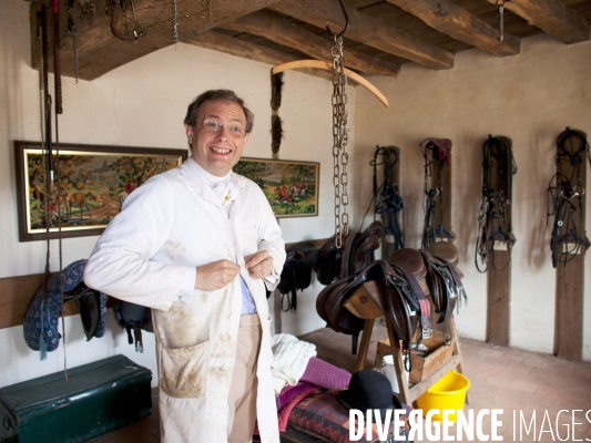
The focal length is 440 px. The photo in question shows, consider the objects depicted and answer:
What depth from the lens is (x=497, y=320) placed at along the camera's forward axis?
3996mm

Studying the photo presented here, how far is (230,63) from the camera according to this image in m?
3.66

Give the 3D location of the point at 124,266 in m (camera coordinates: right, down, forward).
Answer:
(-0.50, 0.13, 1.29)

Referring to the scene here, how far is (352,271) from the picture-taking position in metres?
3.77

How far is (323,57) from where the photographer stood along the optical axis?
145 inches

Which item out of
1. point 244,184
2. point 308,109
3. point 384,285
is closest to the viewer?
point 244,184

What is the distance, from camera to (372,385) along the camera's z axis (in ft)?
6.64

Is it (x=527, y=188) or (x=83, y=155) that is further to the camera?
(x=527, y=188)

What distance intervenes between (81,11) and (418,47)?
8.61 feet

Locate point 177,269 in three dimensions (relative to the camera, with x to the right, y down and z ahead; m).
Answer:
(-0.36, 0.15, 1.36)

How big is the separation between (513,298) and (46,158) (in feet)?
12.5

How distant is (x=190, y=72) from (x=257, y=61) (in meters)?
0.74

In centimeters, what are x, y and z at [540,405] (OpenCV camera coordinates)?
(160, 120, 284)

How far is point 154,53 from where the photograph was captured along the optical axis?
3.15 metres

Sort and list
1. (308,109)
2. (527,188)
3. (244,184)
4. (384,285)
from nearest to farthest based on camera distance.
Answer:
(244,184) < (384,285) < (527,188) < (308,109)

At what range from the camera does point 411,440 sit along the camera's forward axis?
7.51 feet

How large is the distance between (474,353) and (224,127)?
3.22 m

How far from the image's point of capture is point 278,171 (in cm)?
411

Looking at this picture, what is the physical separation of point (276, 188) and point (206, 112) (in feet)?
8.33

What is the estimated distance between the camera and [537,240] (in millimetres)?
3741

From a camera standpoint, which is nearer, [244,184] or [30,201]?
[244,184]

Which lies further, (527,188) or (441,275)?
(527,188)

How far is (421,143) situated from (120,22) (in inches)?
113
